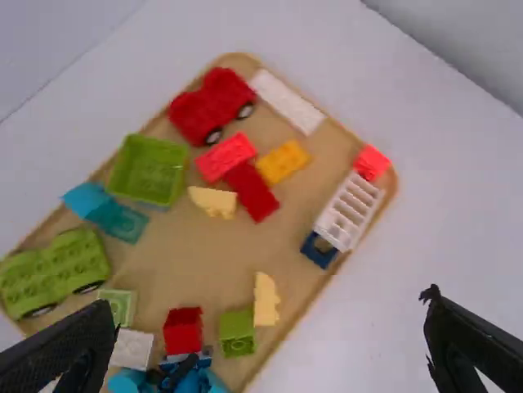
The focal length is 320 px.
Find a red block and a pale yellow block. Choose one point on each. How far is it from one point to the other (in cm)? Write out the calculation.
Red block: pixel (243, 179), depth ≈ 34.1 cm
Pale yellow block: pixel (218, 202), depth ≈ 32.1 cm
Offset in the image plane ≈ 3.4 cm
Depth offset = 34.1 - 32.1 = 2.0 cm
Total distance = √(offset in the image plane² + depth offset²) = √(3.4² + 2.0²) = 3.9 cm
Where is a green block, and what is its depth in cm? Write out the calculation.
Location: (237, 323)
Edge pixels: (235, 310), (238, 355)
Span in the image = √((238 - 235)² + (355 - 310)²) = 45 px
True span ≈ 4.2 cm
Depth = focal length · true span / span in the image = 320 · 4.2 / 45 = 29.9 cm
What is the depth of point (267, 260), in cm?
34.1
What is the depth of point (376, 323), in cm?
33.4
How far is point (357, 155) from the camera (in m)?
0.377
